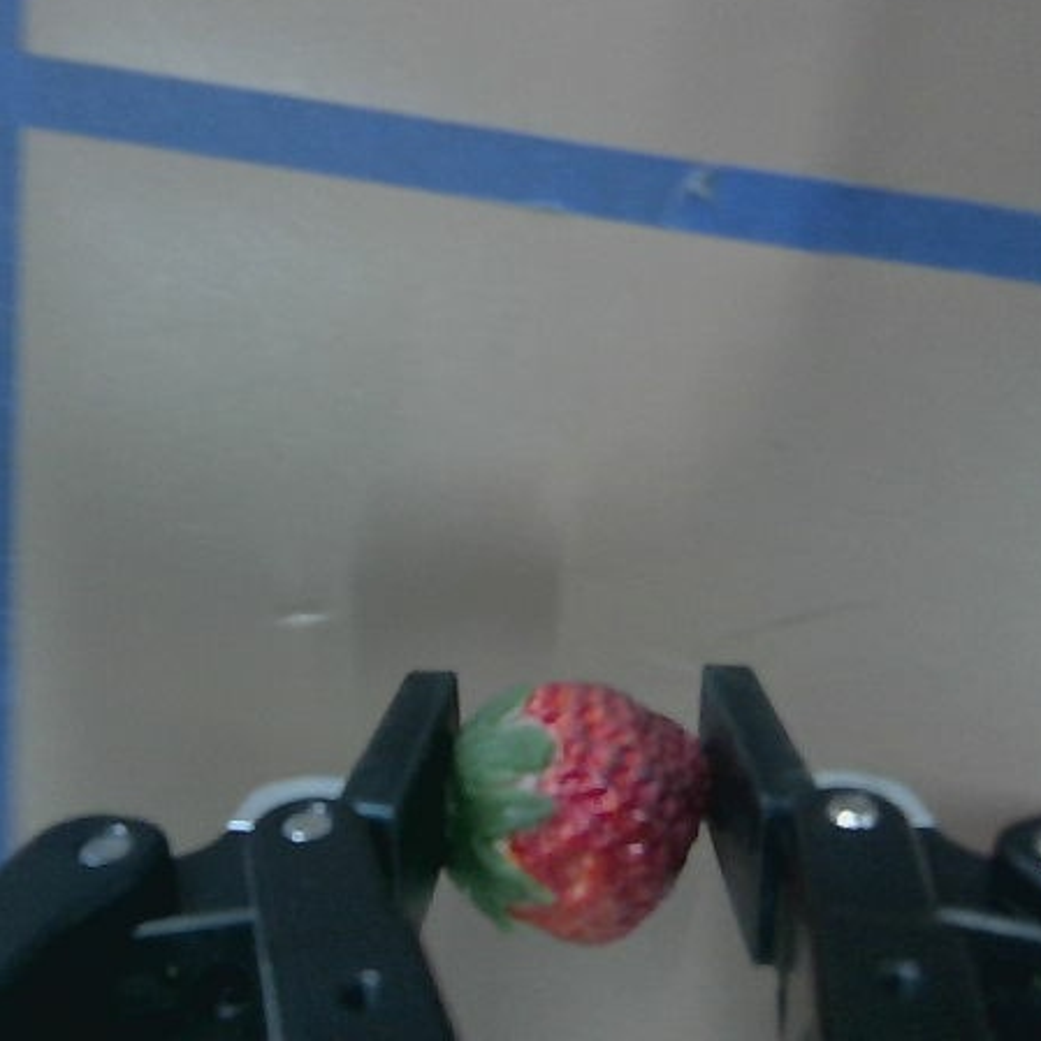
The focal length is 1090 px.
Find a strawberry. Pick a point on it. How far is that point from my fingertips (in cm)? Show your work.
Where the fingertips would meet: pixel (573, 743), depth ≈ 15.9 cm
Strawberry: pixel (578, 791), depth ≈ 13.1 cm
Ahead = object depth − fingertip depth = 13.1 − 15.9 = -2.8 cm
Right of the fingertips ≈ -0.1 cm
Down from the fingertips ≈ -0.1 cm
Total distance = √(ahead² + right² + down²) = √((-2.8)² + (-0.1)² + (-0.1)²) = 2.8 cm
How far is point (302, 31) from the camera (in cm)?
13.7
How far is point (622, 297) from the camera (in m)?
0.147
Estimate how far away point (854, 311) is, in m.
0.148
